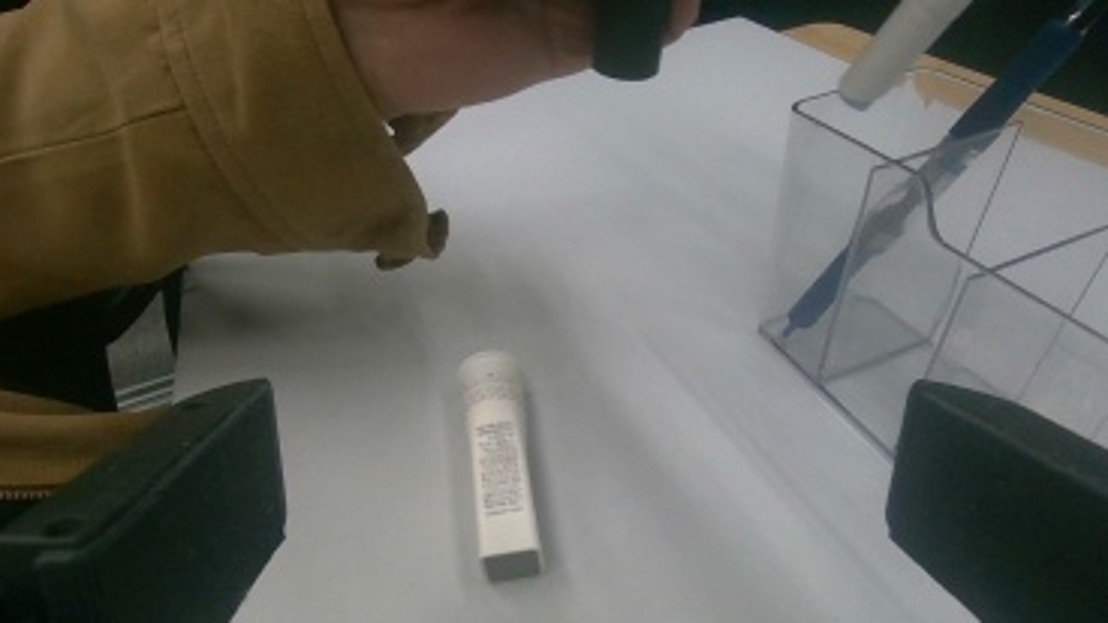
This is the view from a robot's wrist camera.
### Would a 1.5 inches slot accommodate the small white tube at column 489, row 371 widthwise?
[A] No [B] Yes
B

